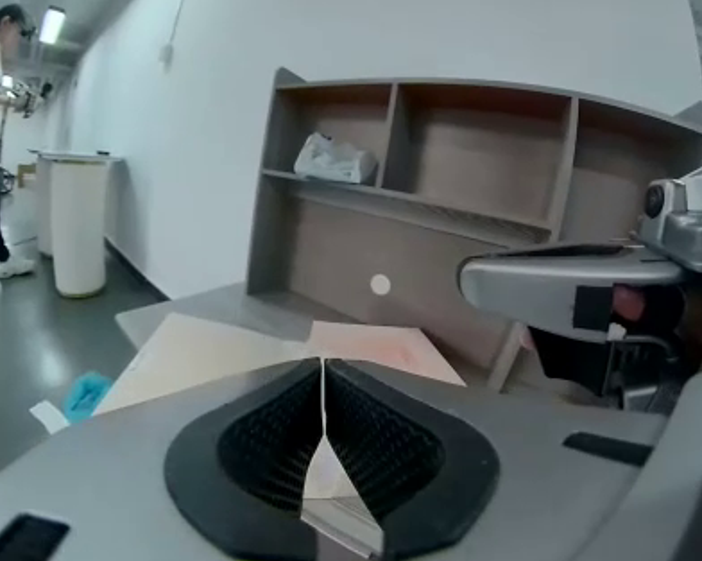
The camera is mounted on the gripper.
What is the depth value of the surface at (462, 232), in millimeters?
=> 546 millimeters.
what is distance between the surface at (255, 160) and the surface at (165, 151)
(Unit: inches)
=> 26 inches.
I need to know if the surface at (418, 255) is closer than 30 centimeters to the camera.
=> No.
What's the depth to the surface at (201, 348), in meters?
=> 0.44 meters.
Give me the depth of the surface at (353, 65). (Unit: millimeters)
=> 566 millimeters.
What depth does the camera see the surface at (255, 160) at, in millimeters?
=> 787 millimeters.
